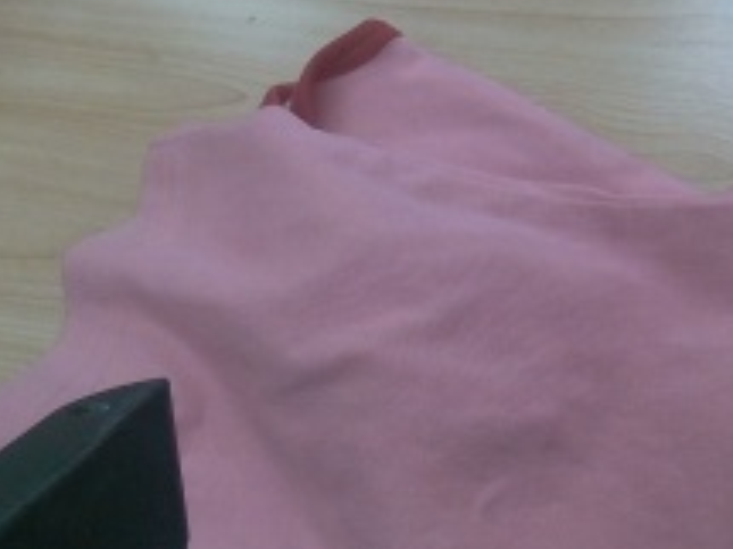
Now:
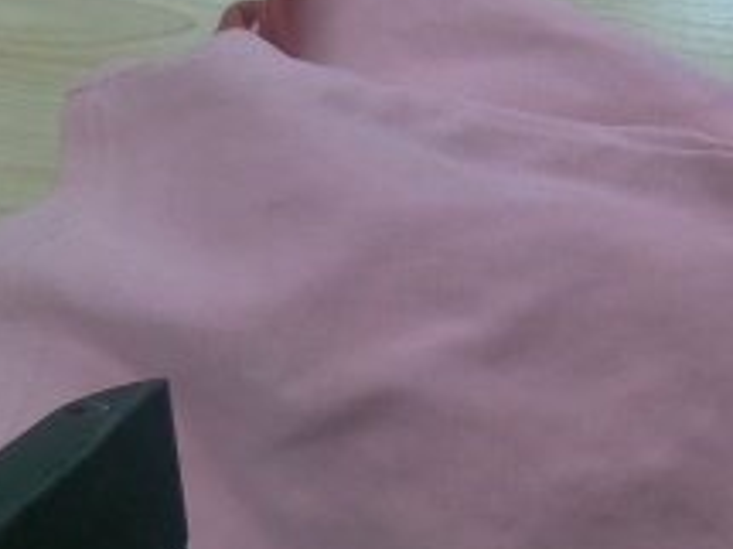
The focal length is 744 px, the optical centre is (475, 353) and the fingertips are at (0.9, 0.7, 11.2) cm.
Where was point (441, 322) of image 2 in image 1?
[400, 311]
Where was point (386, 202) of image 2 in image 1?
[368, 229]
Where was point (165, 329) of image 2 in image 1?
[210, 309]
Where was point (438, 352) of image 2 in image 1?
[395, 331]
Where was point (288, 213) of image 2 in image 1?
[299, 234]
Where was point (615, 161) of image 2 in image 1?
[536, 207]
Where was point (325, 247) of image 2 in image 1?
[323, 258]
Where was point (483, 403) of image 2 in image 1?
[423, 366]
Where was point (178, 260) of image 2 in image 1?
[222, 264]
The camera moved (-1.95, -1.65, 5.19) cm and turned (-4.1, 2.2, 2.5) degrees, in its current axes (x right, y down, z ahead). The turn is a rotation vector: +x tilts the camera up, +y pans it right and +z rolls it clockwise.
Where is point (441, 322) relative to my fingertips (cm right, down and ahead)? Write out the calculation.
Match in image 1: (400, 311)
Lens distortion: small
With the camera's turn undone = (400, 311) rotated by (4.1, -2.2, -2.5) degrees = (367, 261)
Parallax in x = 367 - 441 = -74 px
Pixels from centre = 367 - 475 = -108 px
Depth = (focal length * move right - pixels from centre * move ahead) / parallax = (744 * (-1.95) - (-108) * 5.19) / (-74) = (-1450.8 - (-560.52)) / (-74) = -890.28 / (-74) = 12.0 cm
Right of the camera = (x - centre x) * depth / focal length = (441 - 475) * 12.0 / 744 = -0.5 cm
Down from the camera = (y - centre y) * depth / focal length = (322 - 353) * 12.0 / 744 = -0.5 cm
Offset = (right, down, depth) - fingertips = (-0.5, -0.5, 12.0) - (0.9, 0.7, 11.2) = (-1.4, -1.2, 0.8) cm
Between the fingers? maybe
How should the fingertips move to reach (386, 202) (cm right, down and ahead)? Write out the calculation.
Match in image 1: (368, 229)
Lens distortion: small
With the camera's turn undone = (368, 229) rotated by (4.1, -2.2, -2.5) degrees = (330, 178)
Parallax in x = 330 - 386 = -56 px
Pixels from centre = 330 - 475 = -145 px
Depth = (focal length * move right - pixels from centre * move ahead) / parallax = (744 * (-1.95) - (-145) * 5.19) / (-56) = (-1450.8 - (-752.55)) / (-56) = -698.25 / (-56) = 12.5 cm
Right of the camera = (x - centre x) * depth / focal length = (386 - 475) * 12.5 / 744 = -1.5 cm
Down from the camera = (y - centre y) * depth / focal length = (202 - 353) * 12.5 / 744 = -2.5 cm
Offset = (right, down, depth) - fingertips = (-1.5, -2.5, 12.5) - (0.9, 0.7, 11.2) = (-2.4, -3.2, 1.3) cm
Between the fingers? no
